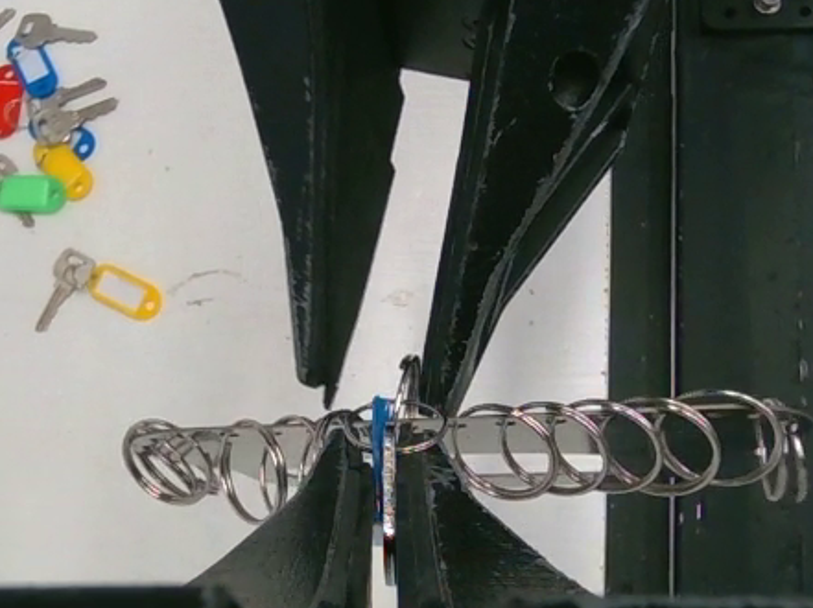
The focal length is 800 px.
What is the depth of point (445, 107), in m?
0.467
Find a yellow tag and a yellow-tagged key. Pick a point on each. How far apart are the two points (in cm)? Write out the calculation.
Yellow tag: pixel (148, 308), depth ≈ 47.0 cm
Yellow-tagged key: pixel (59, 164), depth ≈ 48.6 cm
Gap across the image ≈ 10.7 cm
Depth gap = 48.6 - 47.0 = 1.6 cm
Straight-line distance = √(gap across the image² + depth gap²) = √(10.7² + 1.6²) = 10.8 cm
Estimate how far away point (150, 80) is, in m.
0.493
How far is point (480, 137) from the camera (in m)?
0.135
